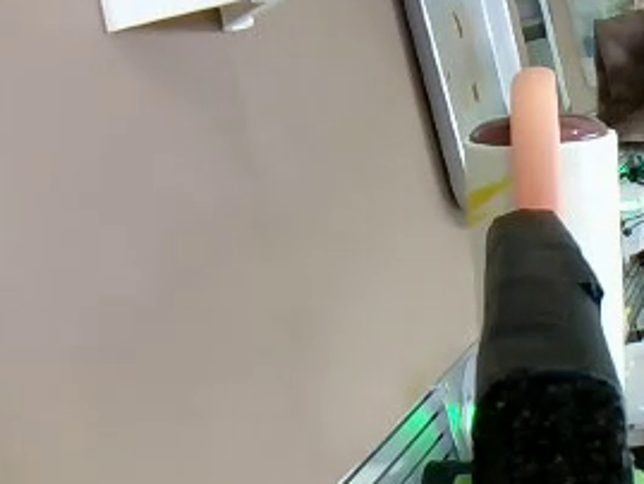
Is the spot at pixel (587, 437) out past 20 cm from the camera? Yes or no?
no
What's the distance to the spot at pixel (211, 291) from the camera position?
54.2 cm
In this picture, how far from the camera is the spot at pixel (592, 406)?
10.0 cm
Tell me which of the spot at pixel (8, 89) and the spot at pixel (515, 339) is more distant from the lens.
the spot at pixel (8, 89)
